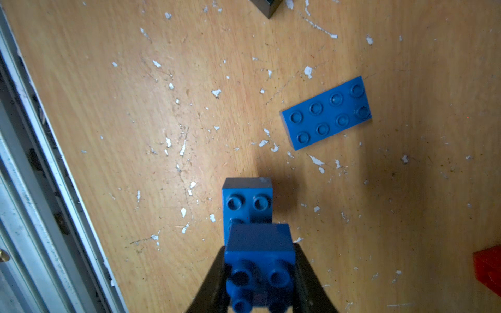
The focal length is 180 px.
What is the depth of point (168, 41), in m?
0.142
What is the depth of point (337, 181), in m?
0.166
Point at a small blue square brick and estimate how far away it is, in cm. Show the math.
Location: (260, 253)
Endpoints: (231, 268), (294, 267)
Apparent span = sqrt((294 - 231)**2 + (268 - 267)**2) = 63 px
True span ~ 2.6 cm
Distance = focal length * true span / apparent span = 180 * 2.6 / 63 = 7.4 cm
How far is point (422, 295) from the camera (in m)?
0.193
